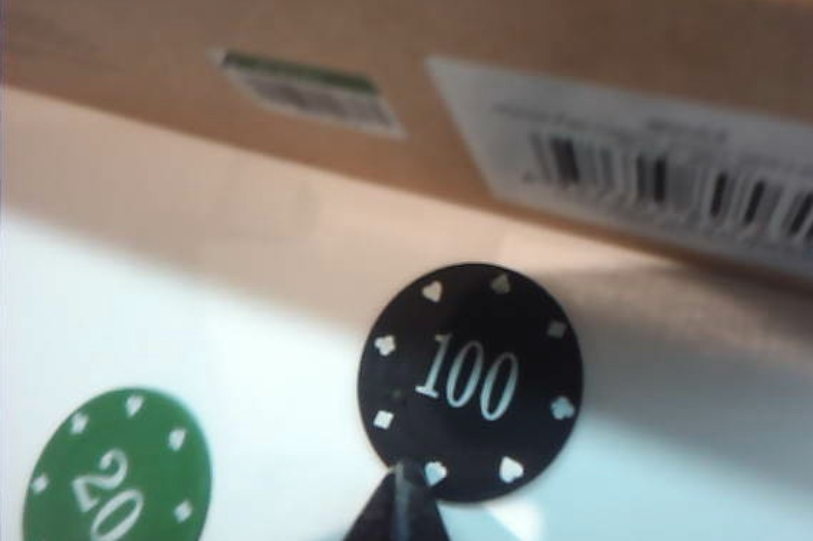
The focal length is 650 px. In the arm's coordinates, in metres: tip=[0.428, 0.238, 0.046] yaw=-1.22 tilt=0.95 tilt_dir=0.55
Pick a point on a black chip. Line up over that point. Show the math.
Black chip: pixel (470, 380)
Where the gripper would land: (429, 477)
Error right in the picture ≈ 0.006 m
Error up in the picture ≈ 0.015 m
Picture right, in the arm's axes = (cos(yaw), sin(yaw)) = (cos(-1.22), sin(-1.22)) = (0.344, -0.939)
Picture up, in the arm's axes = (-sin(yaw), cos(yaw)) = (0.939, 0.344)
Move = error right × picture right + error up × picture up = 0.006 × (0.344, -0.939) + 0.015 × (0.939, 0.344) = (0.016, 0.000) m
New position = tip + move = (0.428, 0.238) + (0.016, 0.000) = (0.444, 0.238) m
Length of the move = √(0.016² + 0.000²) = 0.016 m
Lined up to begin with (within 0.02 m)? 0.016 < 0.02, so yes
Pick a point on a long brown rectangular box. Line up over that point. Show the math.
Long brown rectangular box: pixel (286, 10)
Where the gripper would land: (429, 477)
Error right in the picture ≈ -0.001 m
Error up in the picture ≈ 0.048 m
Picture right, in the arm's axes = (cos(yaw), sin(yaw)) = (cos(-1.22), sin(-1.22)) = (0.344, -0.939)
Picture up, in the arm's axes = (-sin(yaw), cos(yaw)) = (0.939, 0.344)
Move = error right × picture right + error up × picture up = -0.001 × (0.344, -0.939) + 0.048 × (0.939, 0.344) = (0.045, 0.017) m
New position = tip + move = (0.428, 0.238) + (0.045, 0.017) = (0.473, 0.255) m
Length of the move = √(0.045² + 0.017²) = 0.048 m
Lined up to begin with (within 0.02 m)? 0.048 ≥ 0.02, so no
